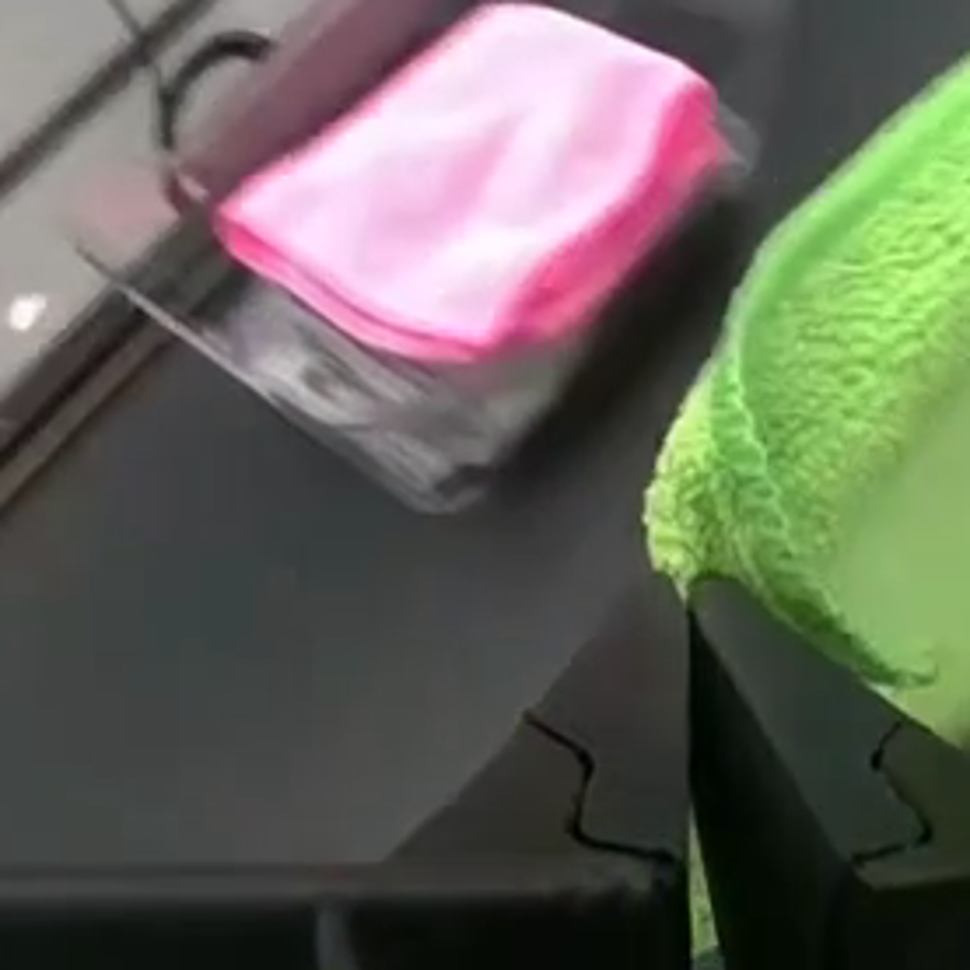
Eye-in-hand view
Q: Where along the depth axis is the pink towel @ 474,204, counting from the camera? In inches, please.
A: 17.1
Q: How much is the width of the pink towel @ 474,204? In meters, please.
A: 0.168
